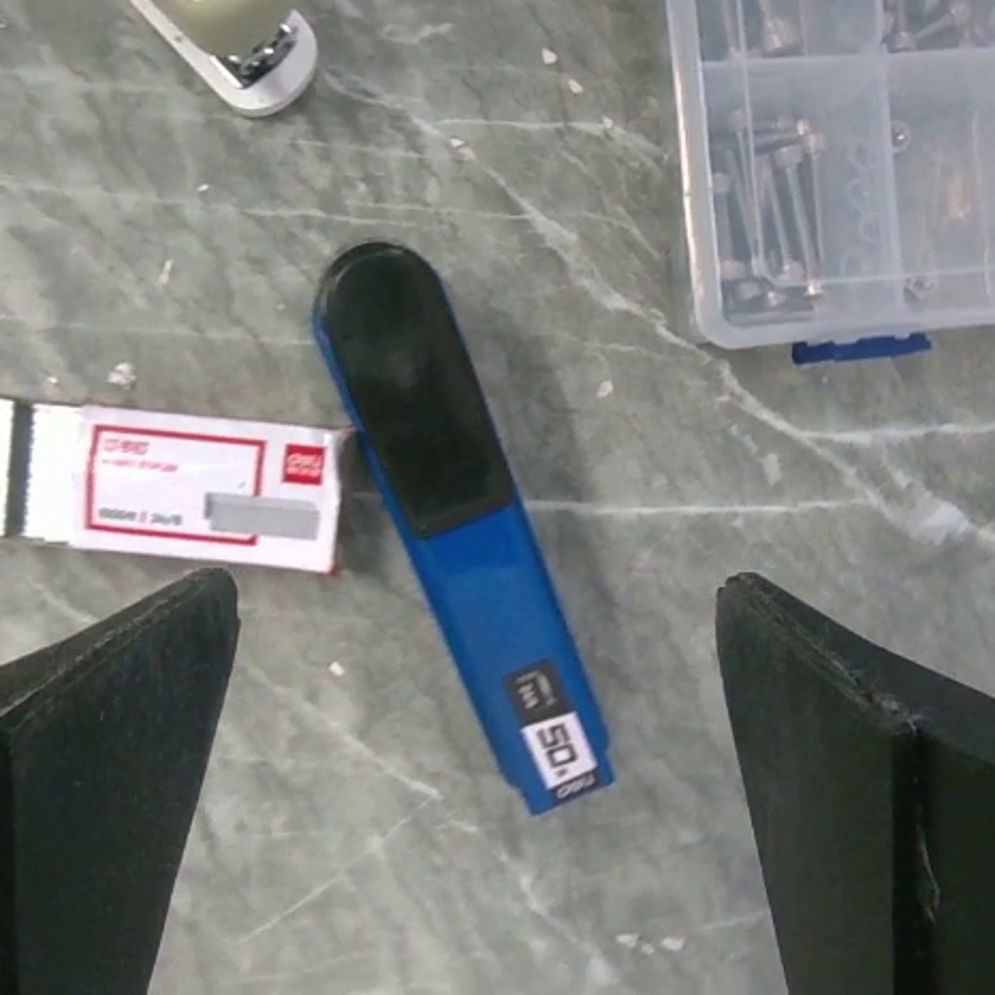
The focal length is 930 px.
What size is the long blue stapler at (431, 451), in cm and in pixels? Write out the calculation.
Physical span ≈ 14.3 cm
Edges: (356, 246), (560, 804)
Span in pixels = √((560 − 356)² + (804 − 246)²) = 594 px
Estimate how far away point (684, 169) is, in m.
0.227
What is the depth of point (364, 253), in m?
0.193
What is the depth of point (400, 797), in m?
0.261
